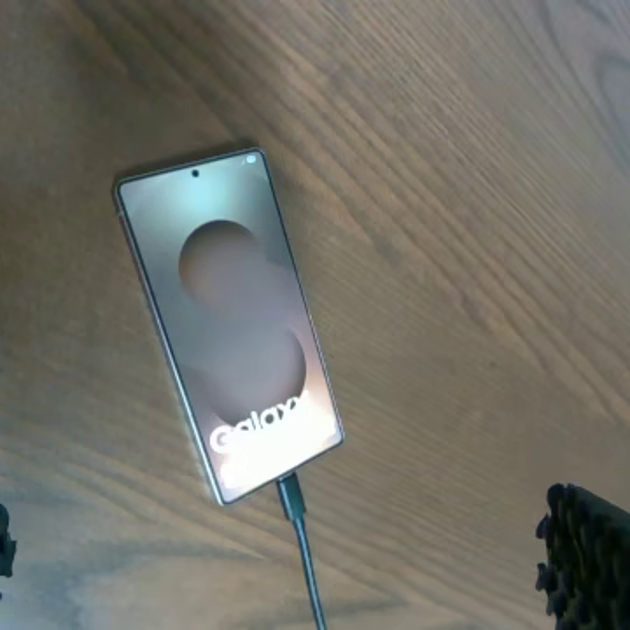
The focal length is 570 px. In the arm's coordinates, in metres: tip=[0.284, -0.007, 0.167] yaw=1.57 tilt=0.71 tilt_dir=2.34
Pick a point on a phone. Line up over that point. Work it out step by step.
Phone: at (200, 210)
Spot straight below the gripper: (65, 396)
Error right in the image ≈ 0.057 m
Error up in the image ≈ 0.085 m
Image right, in the arm's axes = (cos(yaw), sin(yaw)) = (cos(1.57), sin(1.57)) = (0.001, 1.000)
Image up, in the arm's axes = (-sin(yaw), cos(yaw)) = (-1.000, 0.001)
Move = error right × image right + error up × image up = 0.057 × (0.001, 1.000) + 0.085 × (-1.000, 0.001) = (-0.085, 0.057) m
Target = tip + move = (0.284, -0.007) + (-0.085, 0.057) = (0.199, 0.050) m
Distance to move = √((-0.085)² + 0.057²) = 0.102 m
Lined up to begin with (within 0.02 m)? 0.102 ≥ 0.02, so no
